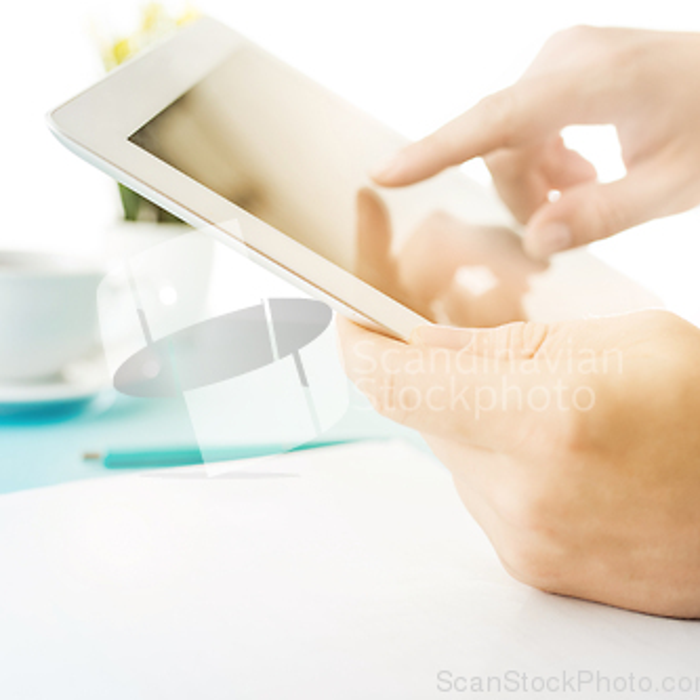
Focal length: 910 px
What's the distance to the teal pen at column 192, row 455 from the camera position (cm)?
43.0 cm.
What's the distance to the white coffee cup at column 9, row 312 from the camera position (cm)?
43.8 cm.
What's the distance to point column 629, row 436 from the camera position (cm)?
26.6 cm.
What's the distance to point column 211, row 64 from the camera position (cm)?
38.4 cm.
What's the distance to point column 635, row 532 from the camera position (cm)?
27.3 cm.
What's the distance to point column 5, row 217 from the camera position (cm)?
60.7 cm.
